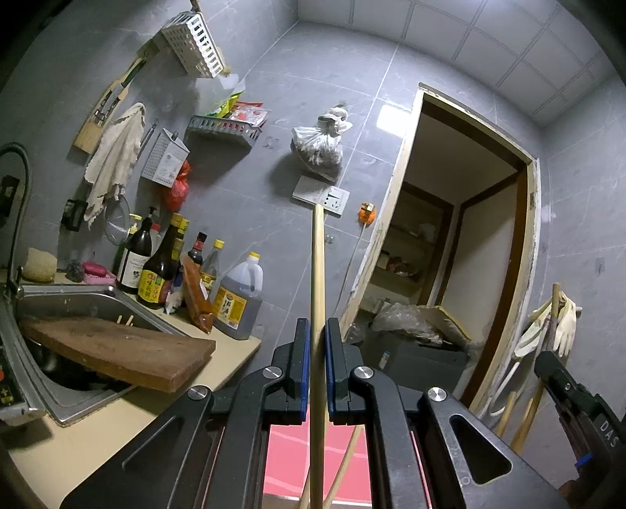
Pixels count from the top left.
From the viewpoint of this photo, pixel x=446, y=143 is 143.8 centimetres away.
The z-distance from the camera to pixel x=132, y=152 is 47.1 centimetres.
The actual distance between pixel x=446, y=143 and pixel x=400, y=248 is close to 101.6 centimetres.
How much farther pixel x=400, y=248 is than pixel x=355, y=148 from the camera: 130.5 centimetres.
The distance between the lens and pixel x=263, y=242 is 75.8 centimetres.
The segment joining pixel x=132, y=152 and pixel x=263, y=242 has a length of 50.9 centimetres.
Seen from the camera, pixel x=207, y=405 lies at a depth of 6.2 centimetres.
